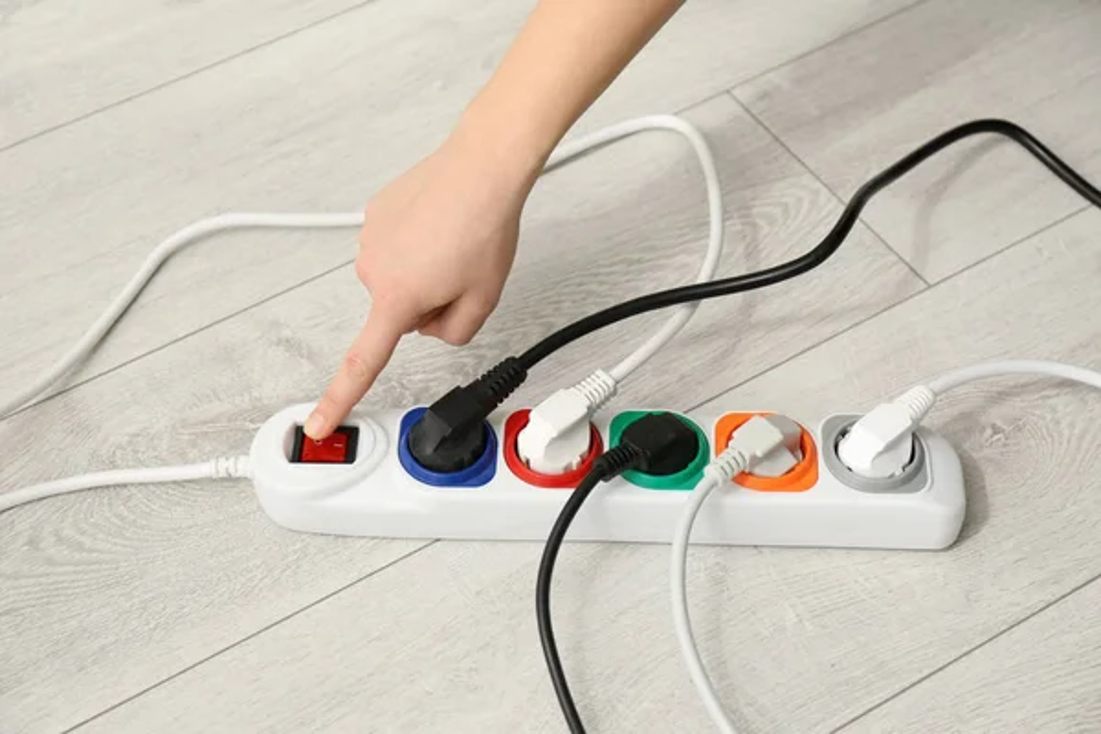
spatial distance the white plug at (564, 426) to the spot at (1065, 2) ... 507 mm.
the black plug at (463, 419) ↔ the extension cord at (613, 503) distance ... 87 mm.
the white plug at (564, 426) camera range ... 1021 mm.
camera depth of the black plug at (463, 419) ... 1025 mm.
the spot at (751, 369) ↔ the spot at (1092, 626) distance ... 230 mm.
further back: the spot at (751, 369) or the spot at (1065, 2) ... The spot at (1065, 2).
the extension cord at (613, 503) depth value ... 1032 mm.
